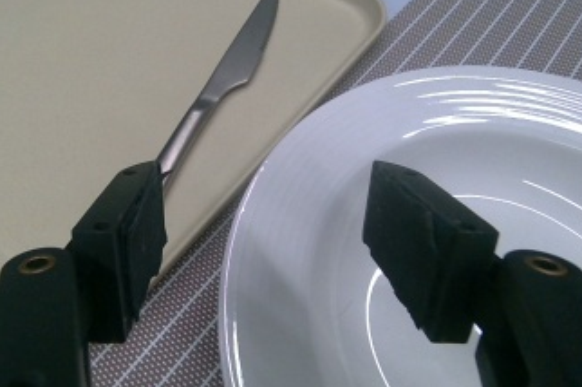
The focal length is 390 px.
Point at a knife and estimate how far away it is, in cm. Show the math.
Pixel: (232, 73)
Edge pixels: (211, 72), (236, 88)
Size in pixels = √((236 − 211)² + (88 − 72)²) = 30 px
Real size ≈ 1.7 cm
Distance from the camera = focal length × real size / size in pixels = 390 × 1.7 / 30 = 22.1 cm
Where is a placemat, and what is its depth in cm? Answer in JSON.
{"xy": [192, 311], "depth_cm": 16.2}
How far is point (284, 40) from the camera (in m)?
0.24
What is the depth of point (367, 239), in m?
0.10
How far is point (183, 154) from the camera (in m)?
0.20
